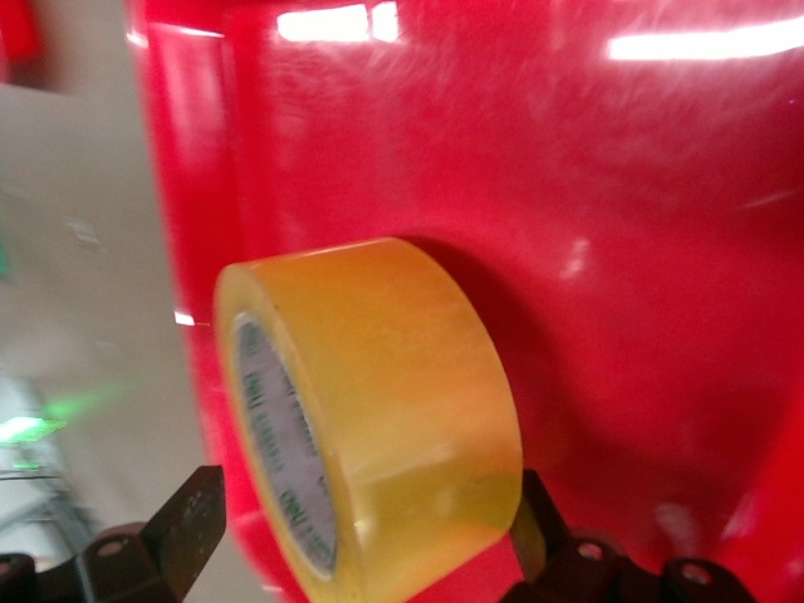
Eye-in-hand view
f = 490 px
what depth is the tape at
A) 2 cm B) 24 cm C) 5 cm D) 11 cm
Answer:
D)
